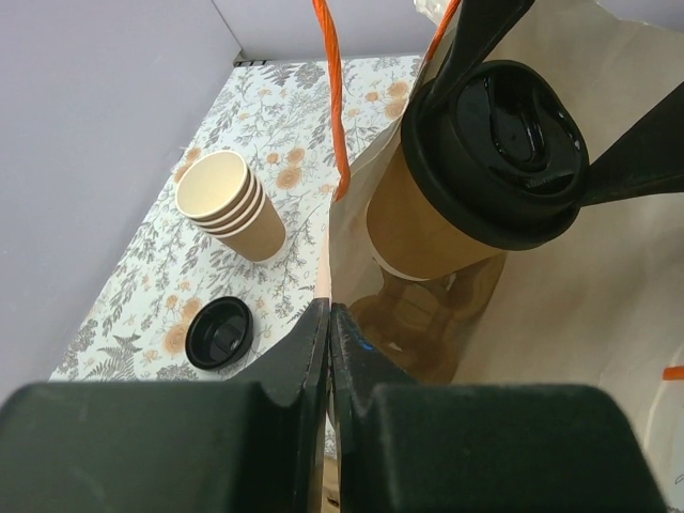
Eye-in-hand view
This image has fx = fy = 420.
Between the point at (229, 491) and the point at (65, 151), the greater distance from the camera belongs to the point at (65, 151).
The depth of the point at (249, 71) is 768 millimetres.
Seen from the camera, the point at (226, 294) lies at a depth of 534 millimetres.
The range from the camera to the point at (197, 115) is 748 millimetres.
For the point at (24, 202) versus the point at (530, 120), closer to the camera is the point at (530, 120).
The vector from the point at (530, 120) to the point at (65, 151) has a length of 602 millimetres.
